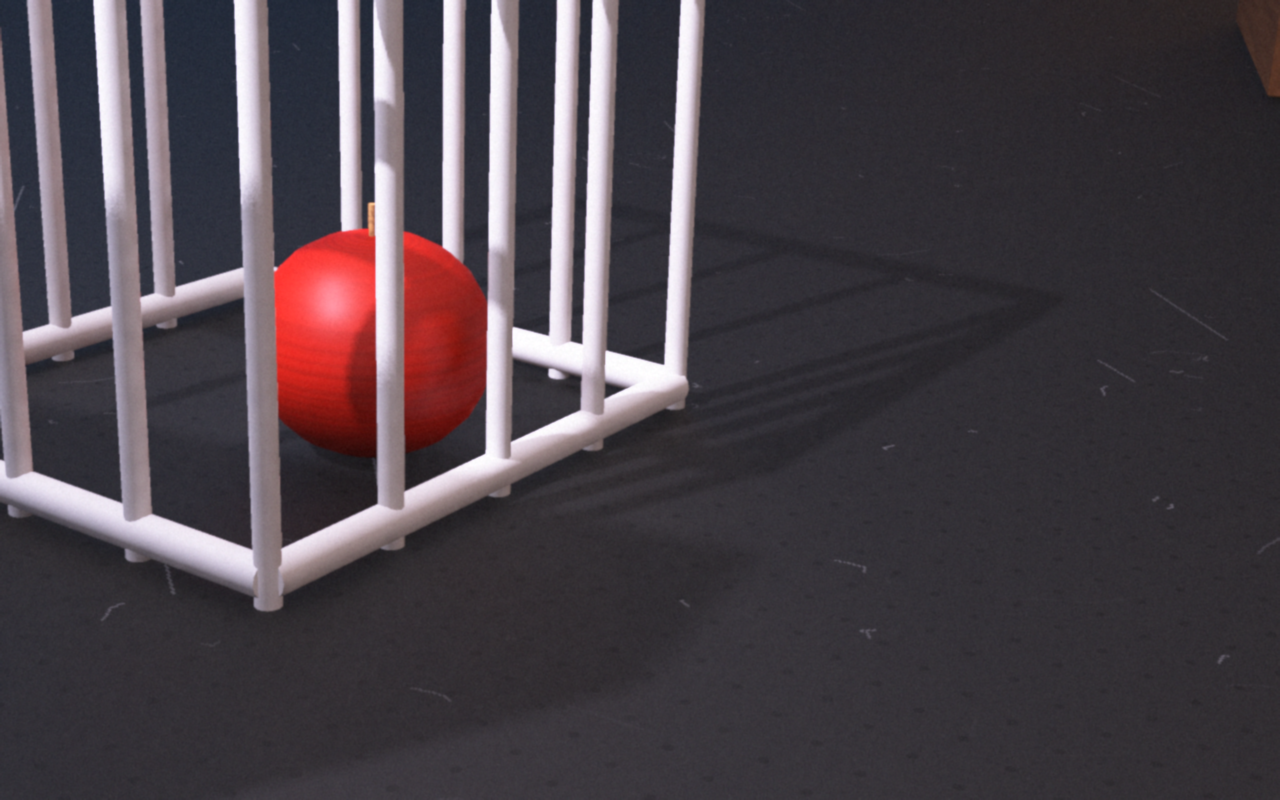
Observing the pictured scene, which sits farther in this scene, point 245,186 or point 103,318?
point 103,318

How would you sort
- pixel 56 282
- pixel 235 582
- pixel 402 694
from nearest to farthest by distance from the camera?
1. pixel 402 694
2. pixel 235 582
3. pixel 56 282

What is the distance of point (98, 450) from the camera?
0.621 meters

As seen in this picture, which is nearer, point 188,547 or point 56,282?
point 188,547

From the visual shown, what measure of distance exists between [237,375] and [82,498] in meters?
0.146

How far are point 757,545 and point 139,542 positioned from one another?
177 mm

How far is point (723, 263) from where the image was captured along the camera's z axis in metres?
0.854

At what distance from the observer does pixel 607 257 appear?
2.023 feet

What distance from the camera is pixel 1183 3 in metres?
1.682

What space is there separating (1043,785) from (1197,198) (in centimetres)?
61.8

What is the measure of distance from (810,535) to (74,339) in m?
0.288

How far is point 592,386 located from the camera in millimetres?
630

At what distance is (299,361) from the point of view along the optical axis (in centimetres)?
58.8

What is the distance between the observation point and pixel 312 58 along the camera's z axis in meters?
1.278

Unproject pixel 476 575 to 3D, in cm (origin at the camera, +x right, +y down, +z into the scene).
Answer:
(-4.6, 4.9, 54.5)

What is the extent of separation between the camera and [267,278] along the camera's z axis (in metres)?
0.488

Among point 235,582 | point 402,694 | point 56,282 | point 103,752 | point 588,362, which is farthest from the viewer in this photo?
point 56,282

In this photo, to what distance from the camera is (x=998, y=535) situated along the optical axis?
58.5 cm

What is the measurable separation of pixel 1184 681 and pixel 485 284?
390mm

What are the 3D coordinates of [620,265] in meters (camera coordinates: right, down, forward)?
(-0.008, -0.059, 0.845)

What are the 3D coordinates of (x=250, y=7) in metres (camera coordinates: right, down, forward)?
(-0.093, -0.094, 0.464)

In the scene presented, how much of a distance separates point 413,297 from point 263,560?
0.362ft

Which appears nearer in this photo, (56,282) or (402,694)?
(402,694)
